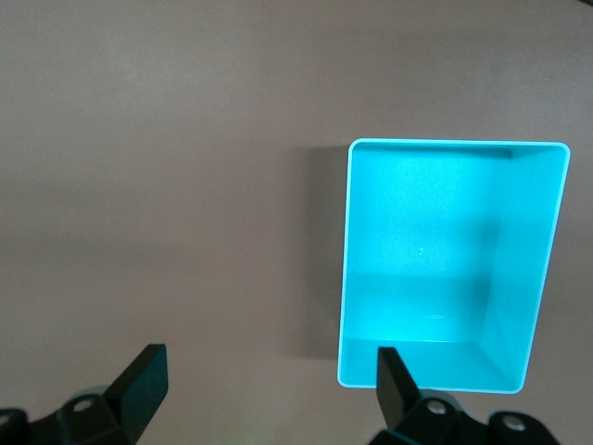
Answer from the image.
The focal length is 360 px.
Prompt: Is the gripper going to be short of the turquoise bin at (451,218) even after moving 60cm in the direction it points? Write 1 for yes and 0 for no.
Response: 0

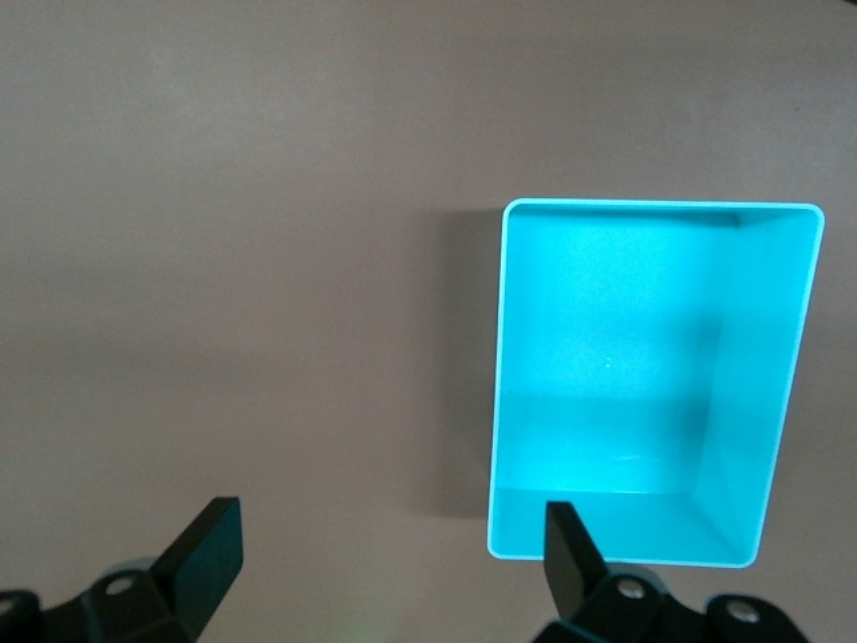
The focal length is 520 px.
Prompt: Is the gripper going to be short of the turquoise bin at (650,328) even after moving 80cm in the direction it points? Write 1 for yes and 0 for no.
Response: 0

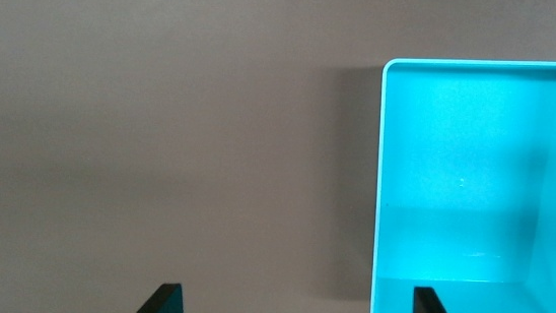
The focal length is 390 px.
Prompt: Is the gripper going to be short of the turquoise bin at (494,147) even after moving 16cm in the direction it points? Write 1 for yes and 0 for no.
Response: 1

